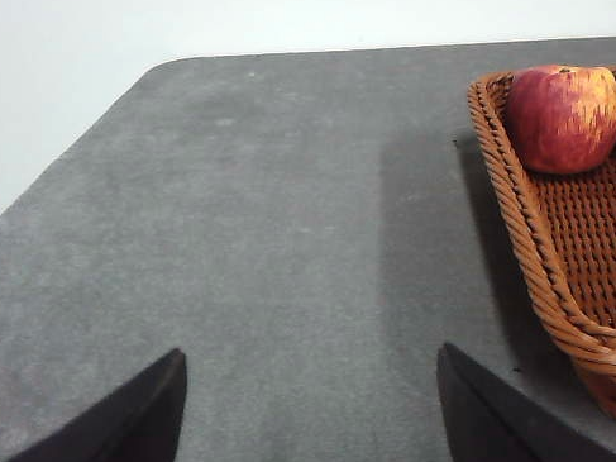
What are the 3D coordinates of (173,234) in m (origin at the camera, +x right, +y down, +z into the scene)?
(-0.090, 0.003, 0.387)

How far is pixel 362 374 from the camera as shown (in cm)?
27.2

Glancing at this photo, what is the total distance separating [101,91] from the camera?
0.754 m

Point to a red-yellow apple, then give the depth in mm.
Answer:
(563, 118), 351 mm

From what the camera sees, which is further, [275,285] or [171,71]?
[171,71]

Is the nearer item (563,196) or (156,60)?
(563,196)

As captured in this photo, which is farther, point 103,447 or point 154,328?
point 154,328

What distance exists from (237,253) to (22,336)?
12.7 centimetres

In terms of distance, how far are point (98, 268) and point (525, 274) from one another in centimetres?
25.3

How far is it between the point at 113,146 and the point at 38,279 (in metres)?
0.195

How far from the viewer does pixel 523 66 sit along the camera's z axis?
61.2 centimetres

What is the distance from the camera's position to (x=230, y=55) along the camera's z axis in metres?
0.721

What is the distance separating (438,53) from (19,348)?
1.794 ft

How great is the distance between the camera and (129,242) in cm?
38.3

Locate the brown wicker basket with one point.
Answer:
(547, 286)

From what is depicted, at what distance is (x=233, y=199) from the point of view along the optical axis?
421 mm

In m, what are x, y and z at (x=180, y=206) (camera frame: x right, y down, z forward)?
(-0.093, -0.017, 0.418)

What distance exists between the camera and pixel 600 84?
1.150 ft

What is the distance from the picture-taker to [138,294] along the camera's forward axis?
0.335m
